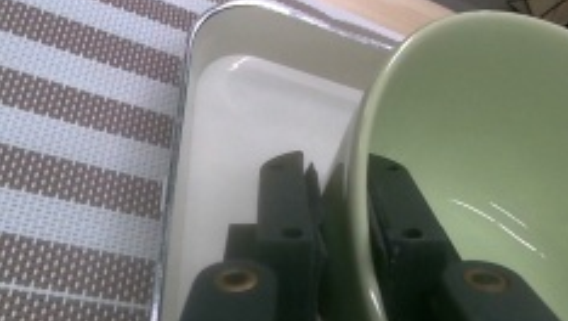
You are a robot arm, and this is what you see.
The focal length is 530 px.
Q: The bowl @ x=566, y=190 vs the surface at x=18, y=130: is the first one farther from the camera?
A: yes
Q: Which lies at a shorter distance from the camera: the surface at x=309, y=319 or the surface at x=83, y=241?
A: the surface at x=309, y=319
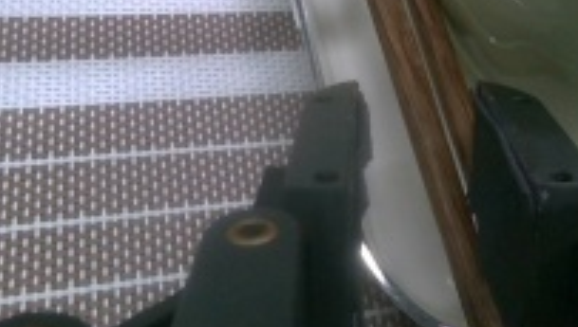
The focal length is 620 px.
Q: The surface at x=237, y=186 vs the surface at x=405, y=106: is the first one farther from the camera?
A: yes
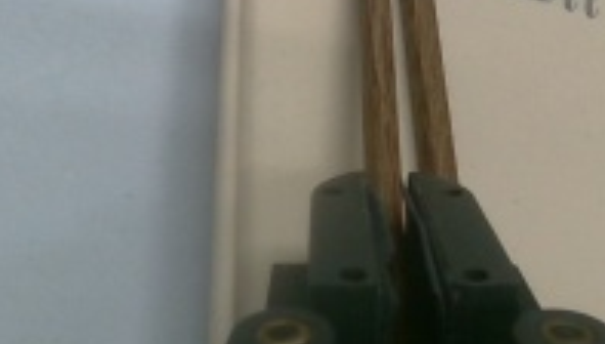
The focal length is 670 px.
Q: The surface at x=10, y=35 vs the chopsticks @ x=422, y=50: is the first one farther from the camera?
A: no
